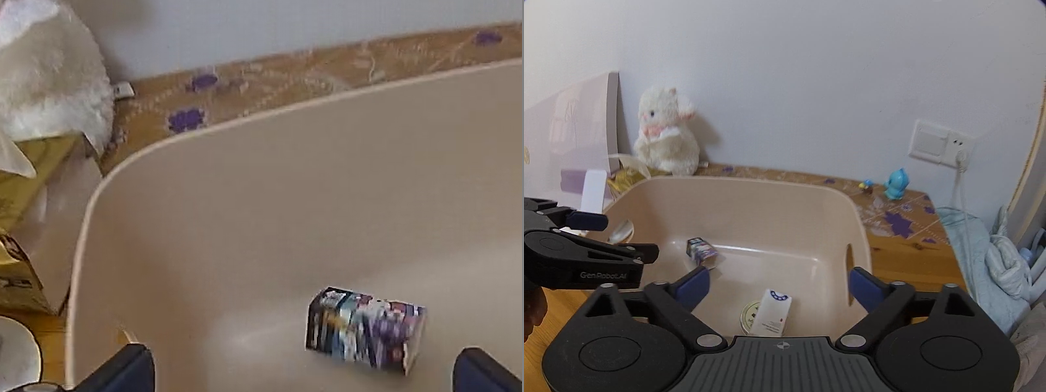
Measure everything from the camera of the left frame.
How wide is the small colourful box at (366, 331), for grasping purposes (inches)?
approximately 1.2 inches

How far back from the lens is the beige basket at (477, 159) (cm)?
approximately 29.2 centimeters

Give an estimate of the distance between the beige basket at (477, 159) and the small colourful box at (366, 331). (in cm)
approximately 9.4 centimeters

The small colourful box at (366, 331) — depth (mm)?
approximately 281 millimeters

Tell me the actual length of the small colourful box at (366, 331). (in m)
approximately 0.053 meters

